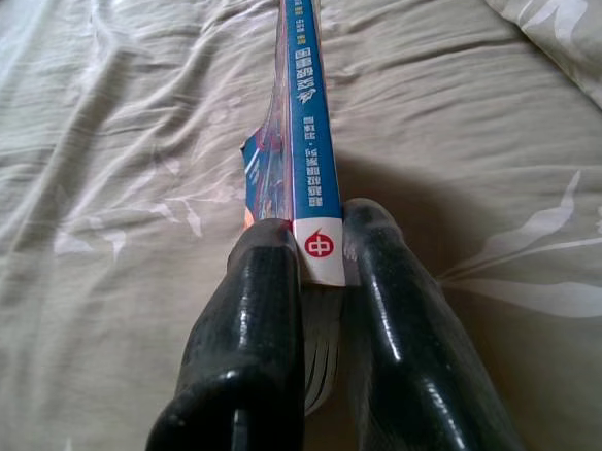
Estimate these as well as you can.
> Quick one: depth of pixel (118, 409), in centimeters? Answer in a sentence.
Pixel (118, 409) is at a depth of 21.8 cm.
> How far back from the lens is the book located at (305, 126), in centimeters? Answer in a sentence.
Measured from the camera, the book located at (305, 126) is 11.4 cm away.
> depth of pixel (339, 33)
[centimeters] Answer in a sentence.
From where the picture was taken, pixel (339, 33) is about 36.5 cm away.
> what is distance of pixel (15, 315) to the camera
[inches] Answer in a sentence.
Pixel (15, 315) is at a depth of 10.7 in.
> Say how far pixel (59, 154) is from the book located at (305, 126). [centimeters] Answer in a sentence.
The distance from pixel (59, 154) to the book located at (305, 126) is 32.9 cm.
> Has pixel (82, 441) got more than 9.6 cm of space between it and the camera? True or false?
true
